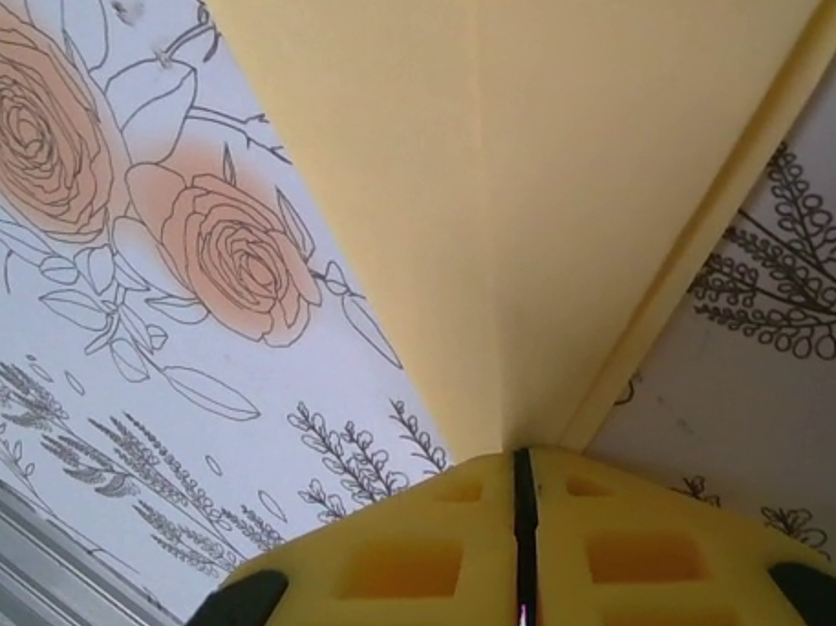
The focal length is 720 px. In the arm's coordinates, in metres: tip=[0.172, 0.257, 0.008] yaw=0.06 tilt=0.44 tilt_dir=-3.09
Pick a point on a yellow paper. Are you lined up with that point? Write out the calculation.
Yellow paper: at (531, 11)
Going straight down, the gripper lands at: (529, 480)
Offset right in the picture ≈ 0.003 m
Offset up in the picture ≈ 0.061 m
Picture right, in the arm's axes = (cos(yaw), sin(yaw)) = (cos(0.06), sin(0.06)) = (0.998, 0.060)
Picture up, in the arm's axes = (-sin(yaw), cos(yaw)) = (-0.060, 0.998)
Move = offset right · picture right + offset up · picture up = 0.003 · (0.998, 0.060) + 0.061 · (-0.060, 0.998) = (-0.001, 0.061) m
Goal = tip + move = (0.172, 0.257) + (-0.001, 0.061) = (0.171, 0.318) m
Distance to move = √((-0.001)² + 0.061²) = 0.061 m
Lined up (within 0.02 m)? 0.061 ≥ 0.02, so no
